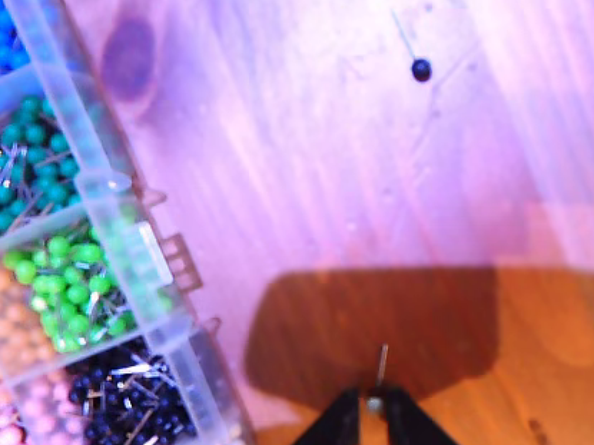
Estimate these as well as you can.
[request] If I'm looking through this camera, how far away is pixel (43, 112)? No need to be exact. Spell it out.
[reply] Five inches.
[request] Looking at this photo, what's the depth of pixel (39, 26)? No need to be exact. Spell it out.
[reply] Five inches.
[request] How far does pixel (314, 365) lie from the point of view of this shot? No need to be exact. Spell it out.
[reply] Five inches.
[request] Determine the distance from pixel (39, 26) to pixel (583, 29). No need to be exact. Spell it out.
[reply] Four inches.
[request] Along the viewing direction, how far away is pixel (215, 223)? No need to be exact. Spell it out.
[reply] Five inches.
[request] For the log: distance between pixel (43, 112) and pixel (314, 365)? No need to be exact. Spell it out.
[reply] Three inches.
